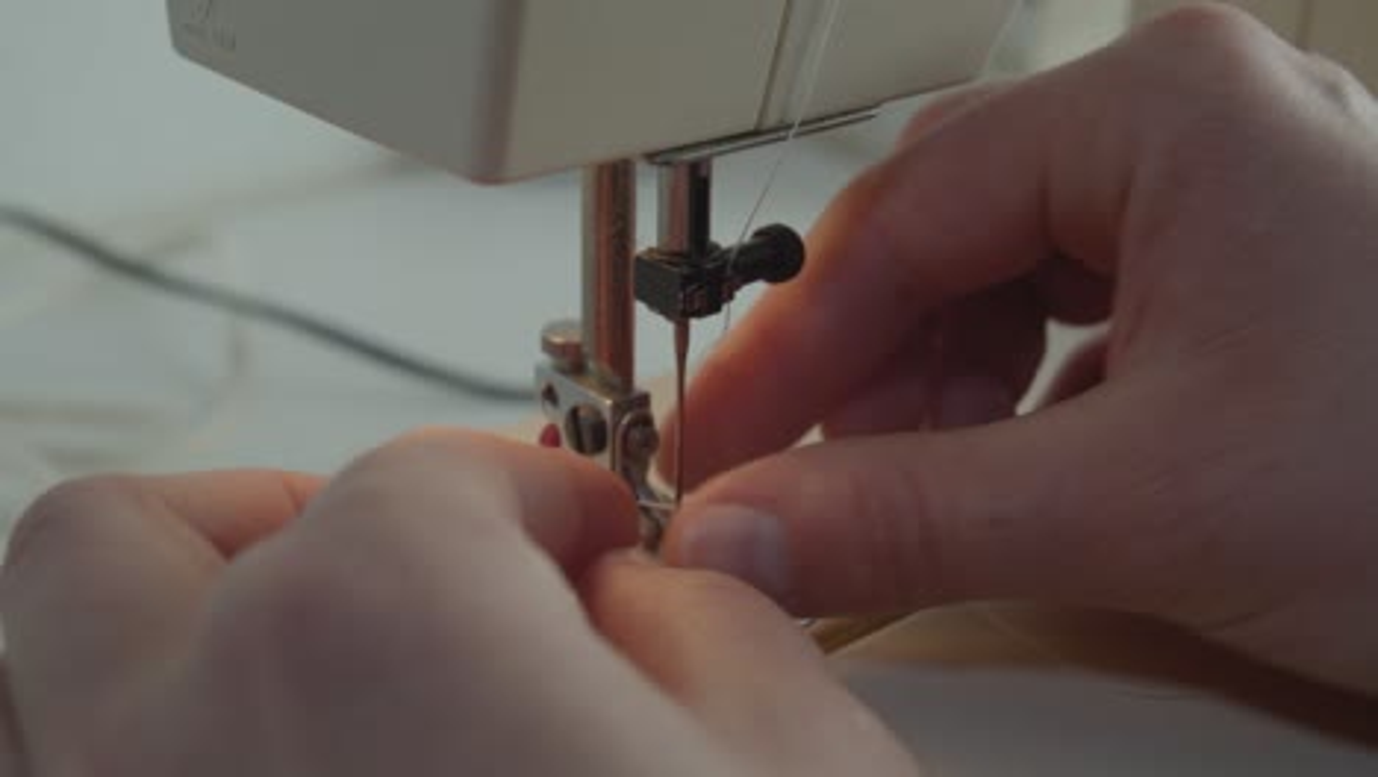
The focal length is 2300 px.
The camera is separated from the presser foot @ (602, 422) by 30.0 centimeters.
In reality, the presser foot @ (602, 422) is 1.5 centimeters wide.
